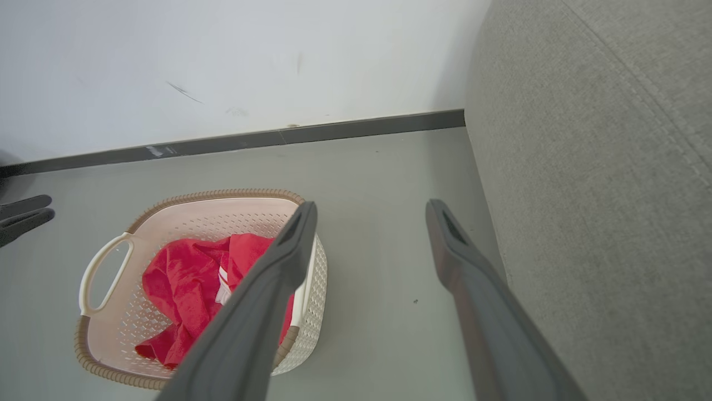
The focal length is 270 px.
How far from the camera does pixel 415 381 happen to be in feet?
1.174

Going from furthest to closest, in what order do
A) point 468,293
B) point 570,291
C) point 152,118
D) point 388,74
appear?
point 152,118, point 388,74, point 570,291, point 468,293

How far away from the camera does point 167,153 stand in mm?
701

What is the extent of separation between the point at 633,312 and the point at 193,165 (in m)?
0.779

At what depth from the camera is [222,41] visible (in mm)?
456

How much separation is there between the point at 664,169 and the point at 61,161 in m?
1.177

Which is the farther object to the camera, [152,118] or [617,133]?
[152,118]

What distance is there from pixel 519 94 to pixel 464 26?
0.239m

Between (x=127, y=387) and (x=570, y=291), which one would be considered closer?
(x=570, y=291)

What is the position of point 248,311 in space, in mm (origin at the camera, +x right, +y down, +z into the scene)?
(-25, 27, 64)

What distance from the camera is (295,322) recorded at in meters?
0.263

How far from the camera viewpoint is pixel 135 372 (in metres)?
0.275

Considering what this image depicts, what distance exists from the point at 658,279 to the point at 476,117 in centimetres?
27.7

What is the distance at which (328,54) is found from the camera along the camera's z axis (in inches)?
18.31

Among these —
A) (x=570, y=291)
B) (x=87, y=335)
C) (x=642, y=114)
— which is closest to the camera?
(x=642, y=114)

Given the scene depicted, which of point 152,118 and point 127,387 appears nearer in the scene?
point 127,387

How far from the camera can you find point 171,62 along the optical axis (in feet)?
1.614

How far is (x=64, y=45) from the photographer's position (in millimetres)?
467

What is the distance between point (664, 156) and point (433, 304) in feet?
1.093

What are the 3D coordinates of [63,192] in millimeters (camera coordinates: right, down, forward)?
(-799, -10, 719)

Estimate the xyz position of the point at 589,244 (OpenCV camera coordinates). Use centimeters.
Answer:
(14.1, 2.9, 16.1)

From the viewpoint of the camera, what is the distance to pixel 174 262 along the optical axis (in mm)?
399

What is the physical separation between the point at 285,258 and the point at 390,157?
51.3cm
